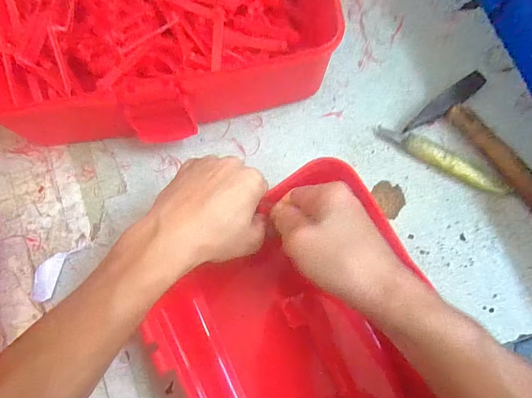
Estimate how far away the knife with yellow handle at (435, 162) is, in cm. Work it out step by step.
Edge pixels: (380, 126), (506, 195)
Actual span ≈ 14.5 cm
Span in the image = sqrt((506 - 380)^2 + (195 - 126)^2) = 144 px
Focal length ≈ 350 px
Depth = focal length * actual span / span in the image = 350 * 14.5 / 144 = 35.2 cm
